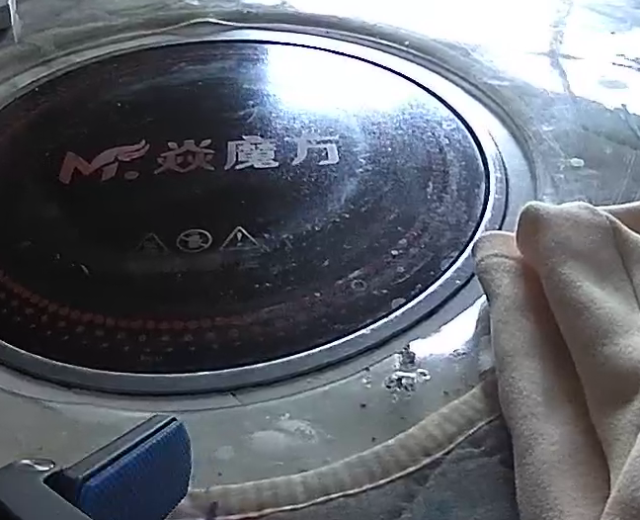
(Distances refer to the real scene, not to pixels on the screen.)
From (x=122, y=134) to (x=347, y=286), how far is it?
129 mm

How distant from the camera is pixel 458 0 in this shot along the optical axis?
0.415 m

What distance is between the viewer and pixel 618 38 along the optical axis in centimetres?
38.0

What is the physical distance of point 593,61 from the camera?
0.349 metres

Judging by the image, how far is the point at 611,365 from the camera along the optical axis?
0.169 metres

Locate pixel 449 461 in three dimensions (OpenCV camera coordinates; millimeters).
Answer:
(30, 49, 170)

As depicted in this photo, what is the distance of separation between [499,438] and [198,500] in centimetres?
7.5

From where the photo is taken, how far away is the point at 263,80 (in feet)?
1.091

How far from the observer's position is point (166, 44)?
36.3 centimetres

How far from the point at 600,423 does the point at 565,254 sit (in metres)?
0.053

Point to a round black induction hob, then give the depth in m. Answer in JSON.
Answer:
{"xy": [200, 202], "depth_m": 0.259}

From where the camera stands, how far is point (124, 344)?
0.675 ft

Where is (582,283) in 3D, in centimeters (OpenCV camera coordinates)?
(7.0, 0.6, 18.8)

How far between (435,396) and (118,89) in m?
0.220

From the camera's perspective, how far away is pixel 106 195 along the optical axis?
263 mm

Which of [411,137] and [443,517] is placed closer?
[443,517]

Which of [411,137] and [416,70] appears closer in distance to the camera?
[411,137]
